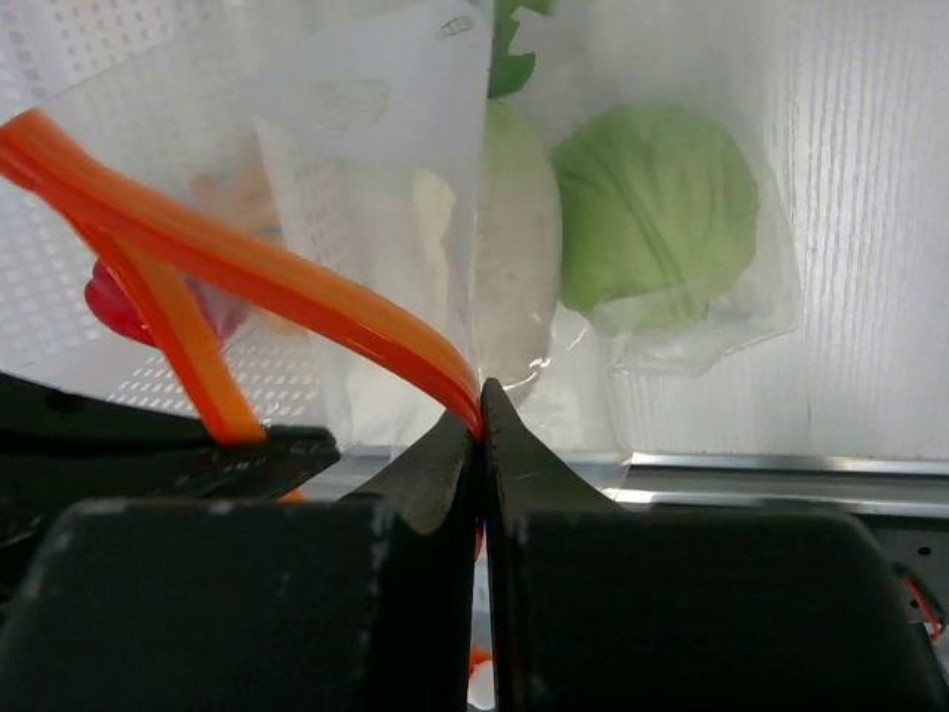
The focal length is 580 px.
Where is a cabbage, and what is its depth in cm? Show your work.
Position in the image: (657, 181)
Edge pixels: (652, 104), (664, 327)
Span in the image = √((664 − 652)² + (327 − 104)²) = 223 px
Actual span ≈ 12.0 cm
Depth = focal length × actual span / span in the image = 580 × 12.0 / 223 = 31.2 cm
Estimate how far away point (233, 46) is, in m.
0.350
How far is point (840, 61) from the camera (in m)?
0.264
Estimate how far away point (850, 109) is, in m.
0.268
